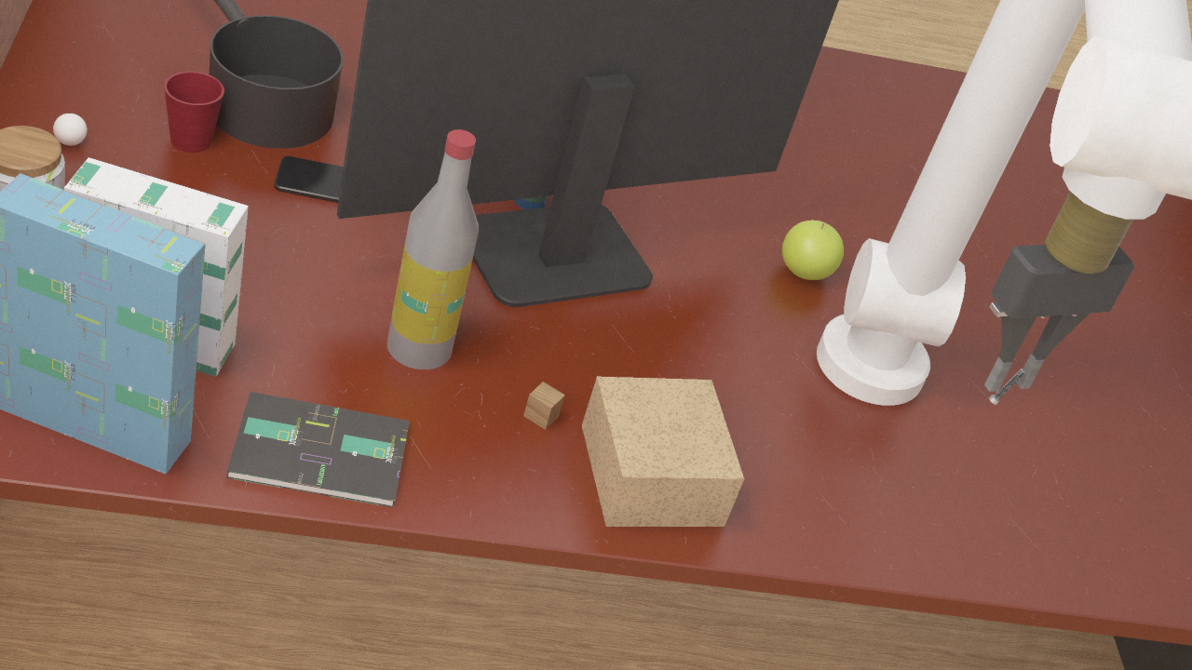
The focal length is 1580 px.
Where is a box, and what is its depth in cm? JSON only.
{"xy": [660, 452], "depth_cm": 168.3}
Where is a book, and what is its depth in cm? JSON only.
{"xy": [319, 449], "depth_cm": 167.4}
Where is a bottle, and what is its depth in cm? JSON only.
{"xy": [436, 263], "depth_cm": 170.7}
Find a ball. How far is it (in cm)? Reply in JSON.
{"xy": [70, 129], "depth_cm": 194.0}
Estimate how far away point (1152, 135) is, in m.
1.22
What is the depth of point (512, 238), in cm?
201.0
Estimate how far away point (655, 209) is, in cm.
214.0
